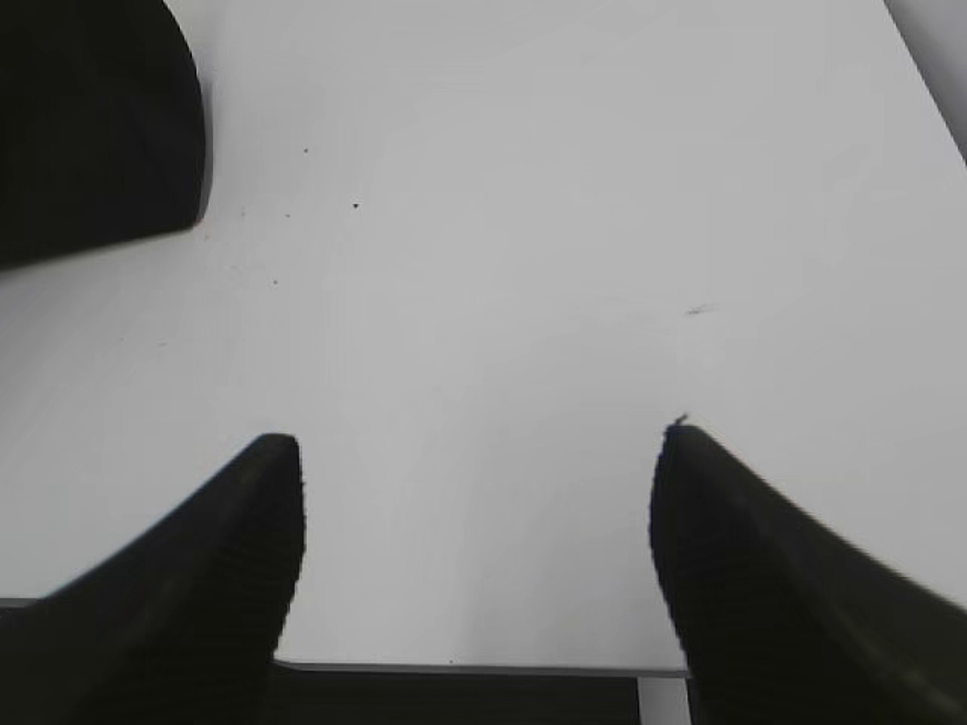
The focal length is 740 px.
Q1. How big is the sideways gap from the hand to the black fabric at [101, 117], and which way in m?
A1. Roughly 0.197 m left.

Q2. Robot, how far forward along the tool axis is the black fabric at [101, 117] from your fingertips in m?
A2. Around 0.320 m forward.

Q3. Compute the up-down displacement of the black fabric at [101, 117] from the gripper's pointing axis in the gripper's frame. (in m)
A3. Target offset 0.014 m up.

